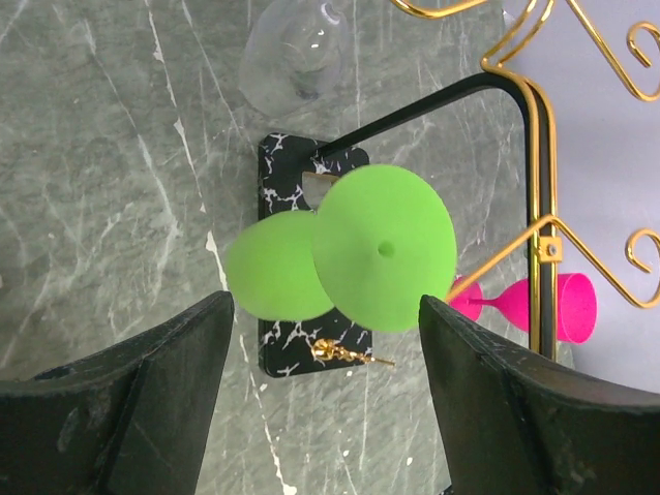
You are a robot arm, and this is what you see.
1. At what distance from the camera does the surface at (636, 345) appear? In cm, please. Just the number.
70.2
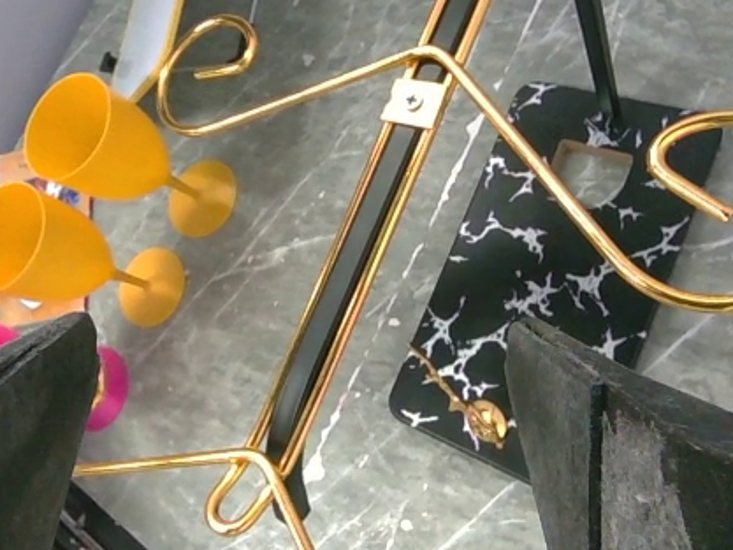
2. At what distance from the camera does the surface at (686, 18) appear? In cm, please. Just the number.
49.0
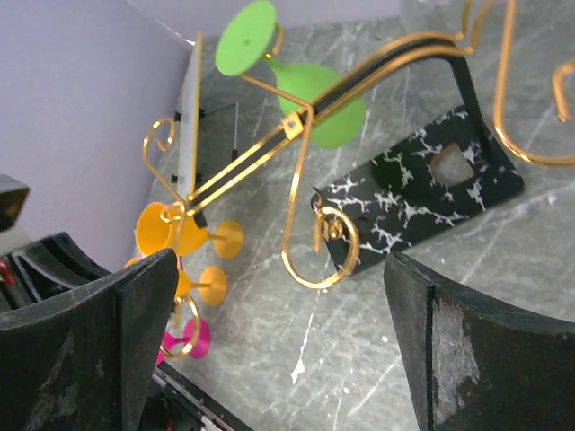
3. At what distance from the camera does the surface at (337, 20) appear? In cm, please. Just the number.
61.8
